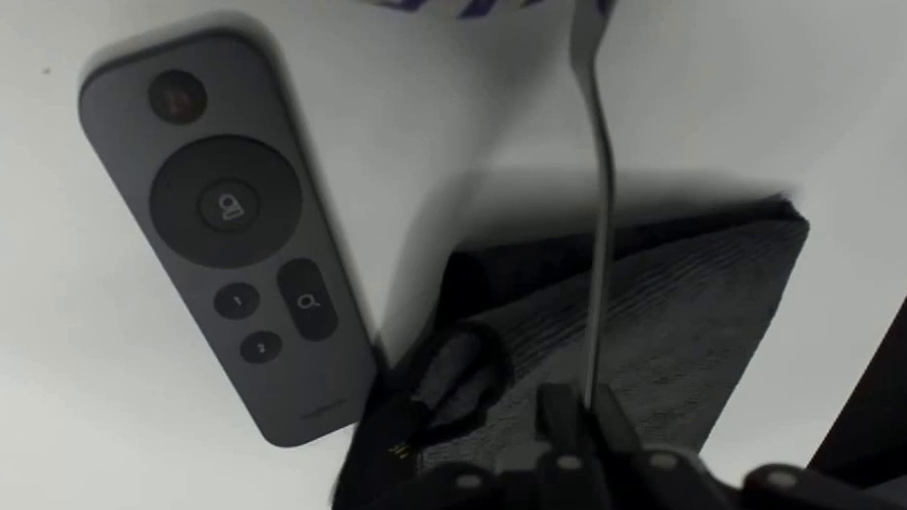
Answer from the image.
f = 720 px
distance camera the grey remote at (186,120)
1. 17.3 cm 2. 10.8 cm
1
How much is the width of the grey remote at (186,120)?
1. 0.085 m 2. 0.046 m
2
